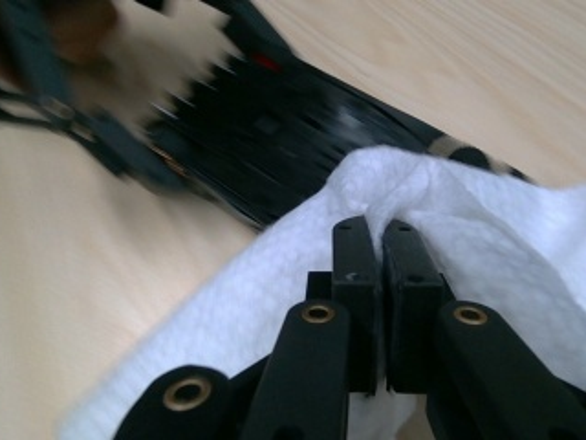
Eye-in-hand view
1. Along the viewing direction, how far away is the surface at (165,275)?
6.3 inches
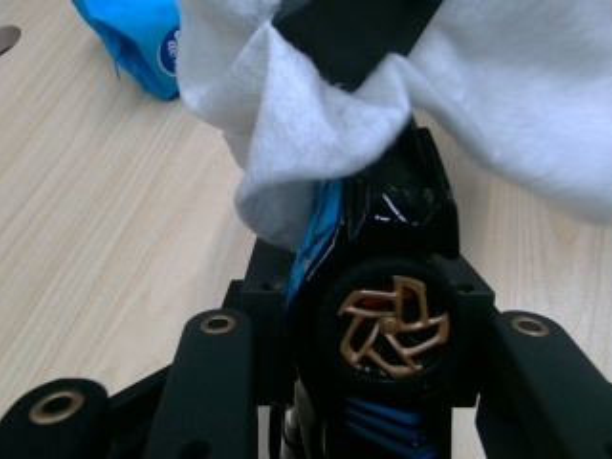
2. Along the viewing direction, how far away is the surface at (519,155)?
3.6 inches
